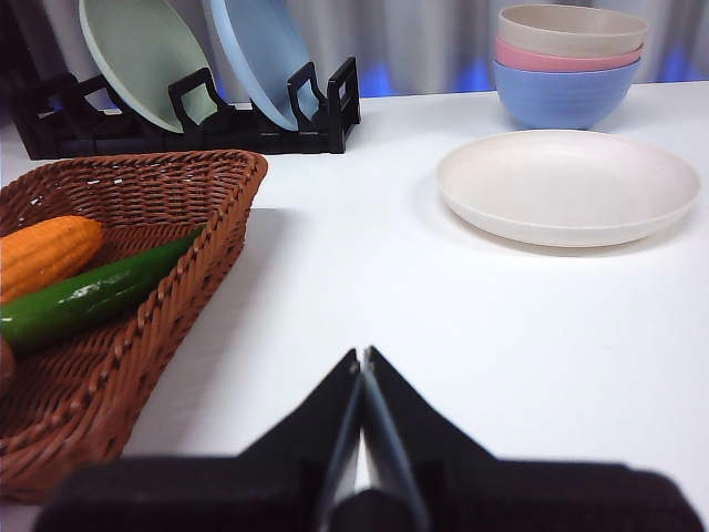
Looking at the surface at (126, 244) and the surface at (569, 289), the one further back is the surface at (126, 244).
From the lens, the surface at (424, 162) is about 0.532 m away.
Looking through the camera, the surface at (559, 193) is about 0.431 m away.
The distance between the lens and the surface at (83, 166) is 0.411 m.
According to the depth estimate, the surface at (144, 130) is 0.600 m from the camera.
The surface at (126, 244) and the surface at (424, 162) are 0.301 m apart.
